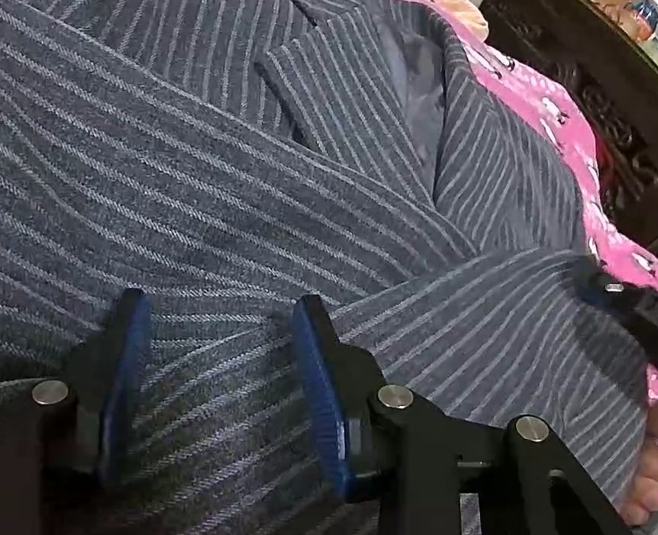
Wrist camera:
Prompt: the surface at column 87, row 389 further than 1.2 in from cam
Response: yes

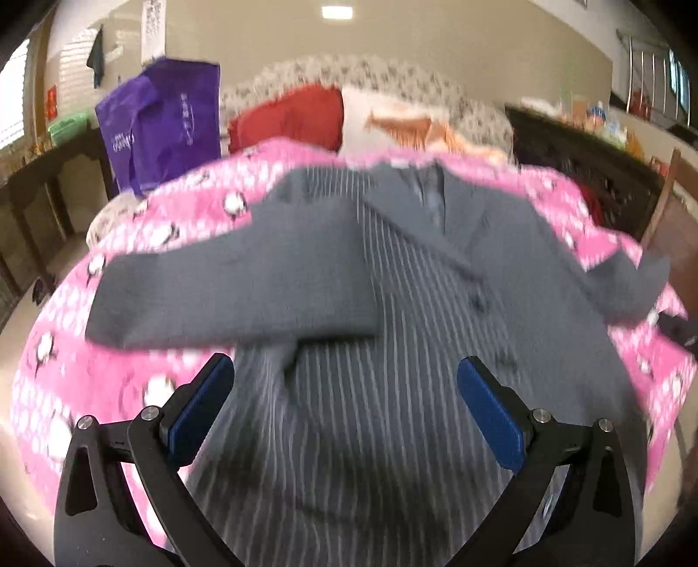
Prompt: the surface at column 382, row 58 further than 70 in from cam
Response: no

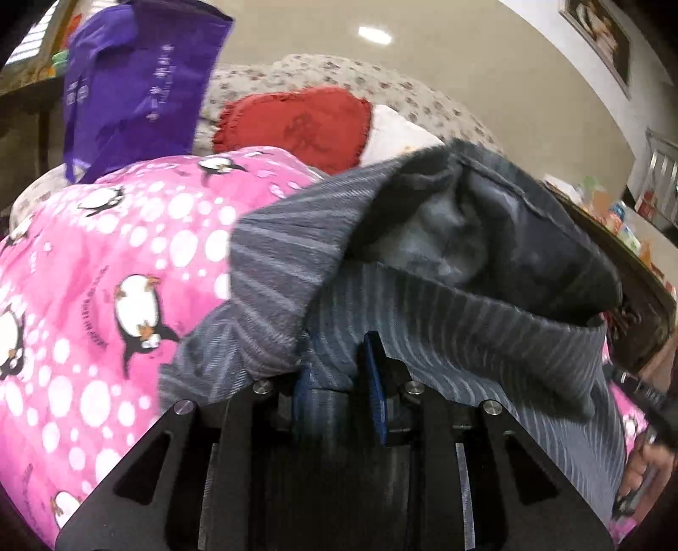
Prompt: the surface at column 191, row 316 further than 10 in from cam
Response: no

